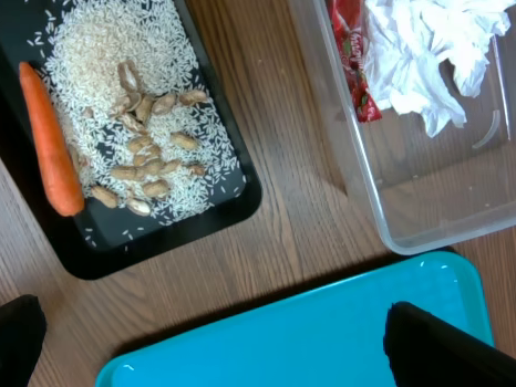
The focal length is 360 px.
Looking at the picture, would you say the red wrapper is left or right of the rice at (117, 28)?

right

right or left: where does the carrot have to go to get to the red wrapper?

right

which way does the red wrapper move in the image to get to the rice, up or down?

up

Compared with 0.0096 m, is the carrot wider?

yep

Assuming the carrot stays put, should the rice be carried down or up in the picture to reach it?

down

